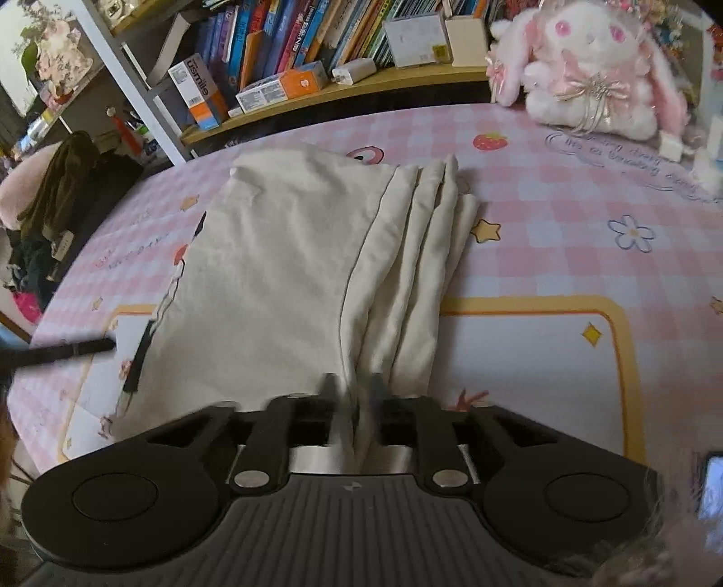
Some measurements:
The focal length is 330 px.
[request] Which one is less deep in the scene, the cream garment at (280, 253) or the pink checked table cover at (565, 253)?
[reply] The pink checked table cover
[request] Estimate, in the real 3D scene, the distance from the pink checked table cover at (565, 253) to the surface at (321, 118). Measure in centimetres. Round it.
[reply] 44 centimetres
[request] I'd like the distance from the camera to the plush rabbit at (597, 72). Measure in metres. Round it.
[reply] 0.21 metres
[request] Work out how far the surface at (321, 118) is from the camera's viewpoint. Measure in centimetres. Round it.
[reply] 49 centimetres
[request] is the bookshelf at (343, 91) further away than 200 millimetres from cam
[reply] Yes
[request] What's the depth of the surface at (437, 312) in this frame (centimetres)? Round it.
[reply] 20 centimetres
